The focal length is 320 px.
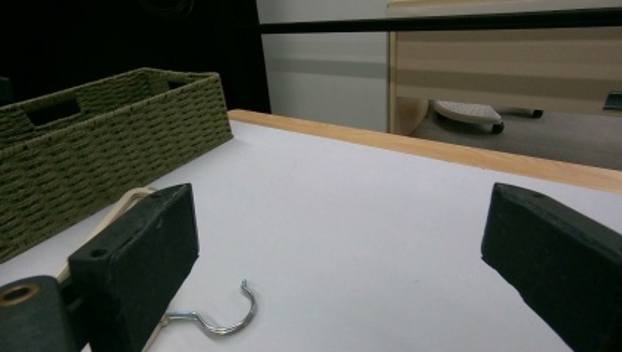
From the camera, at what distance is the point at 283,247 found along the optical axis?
34.4 cm

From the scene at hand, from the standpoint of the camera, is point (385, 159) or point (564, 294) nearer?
point (564, 294)

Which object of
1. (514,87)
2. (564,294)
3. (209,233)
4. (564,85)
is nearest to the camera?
(564,294)

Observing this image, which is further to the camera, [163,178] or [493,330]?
[163,178]

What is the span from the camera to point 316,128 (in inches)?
25.58

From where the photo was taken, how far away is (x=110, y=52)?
104.6 centimetres

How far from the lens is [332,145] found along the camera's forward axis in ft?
1.750

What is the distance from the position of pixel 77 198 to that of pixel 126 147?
91 mm

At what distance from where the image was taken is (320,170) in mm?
470

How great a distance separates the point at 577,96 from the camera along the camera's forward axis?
1.151m

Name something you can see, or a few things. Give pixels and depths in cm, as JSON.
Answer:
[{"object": "hook", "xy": [223, 330], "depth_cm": 26.4}]

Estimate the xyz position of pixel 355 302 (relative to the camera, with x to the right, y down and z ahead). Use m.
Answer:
(0.039, 0.110, 0.274)

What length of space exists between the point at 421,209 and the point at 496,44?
116.7cm

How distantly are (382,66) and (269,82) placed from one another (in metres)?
0.685

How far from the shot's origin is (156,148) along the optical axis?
0.487 metres

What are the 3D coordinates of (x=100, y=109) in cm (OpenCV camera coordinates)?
(-42.1, -13.4, 63.6)

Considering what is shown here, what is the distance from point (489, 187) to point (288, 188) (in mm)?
255

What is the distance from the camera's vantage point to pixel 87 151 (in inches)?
16.24
